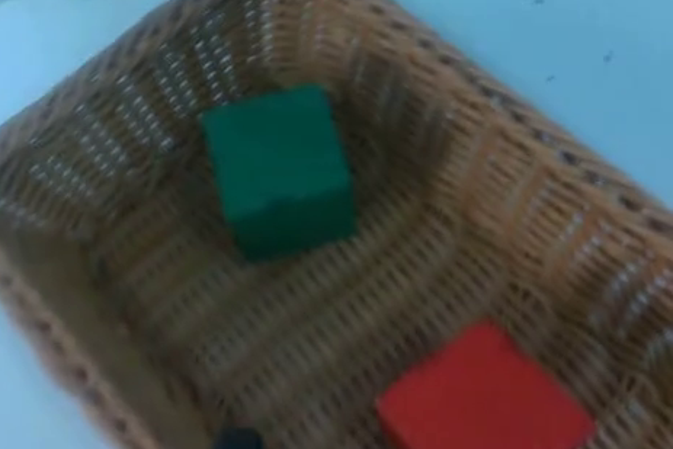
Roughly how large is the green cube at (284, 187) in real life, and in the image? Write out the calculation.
Real span ≈ 6.5 cm
Opposite edges: (261, 97), (301, 249)
Apparent span = √((301 - 261)² + (249 - 97)²) = 157 px
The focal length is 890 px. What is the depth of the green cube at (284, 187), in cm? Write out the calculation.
Depth = focal length · real span / apparent span = 890 · 6.5 / 157 = 36.8 cm
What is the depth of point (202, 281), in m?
0.380
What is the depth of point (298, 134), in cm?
34.2
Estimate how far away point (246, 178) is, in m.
0.339
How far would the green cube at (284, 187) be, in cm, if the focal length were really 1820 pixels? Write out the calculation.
Depth = focal length · real span / apparent span = 1820 · 6.5 / 157 = 75.4 cm
